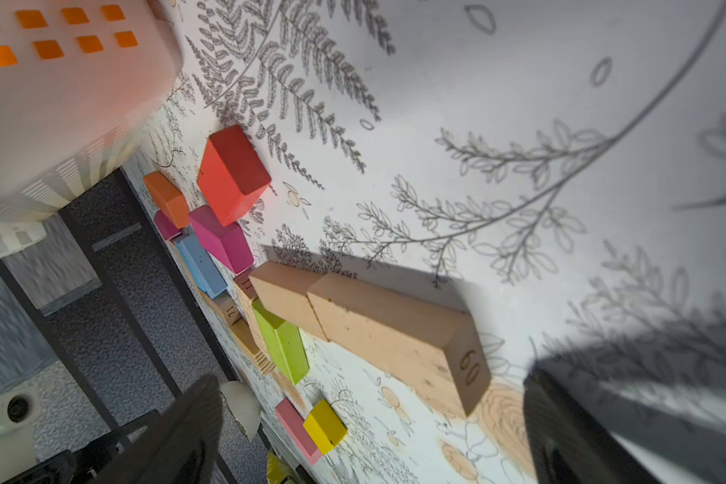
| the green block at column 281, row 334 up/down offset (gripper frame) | 4 in down |
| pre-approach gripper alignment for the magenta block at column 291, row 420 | 3 in to the left; 11 in down |
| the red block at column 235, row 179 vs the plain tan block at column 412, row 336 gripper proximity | the plain tan block |
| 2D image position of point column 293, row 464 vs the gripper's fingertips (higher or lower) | lower |
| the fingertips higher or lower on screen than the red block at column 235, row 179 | lower |
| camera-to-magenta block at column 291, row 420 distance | 15 in |
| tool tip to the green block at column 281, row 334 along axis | 4 in |
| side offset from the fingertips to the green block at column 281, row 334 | 2 in to the left |
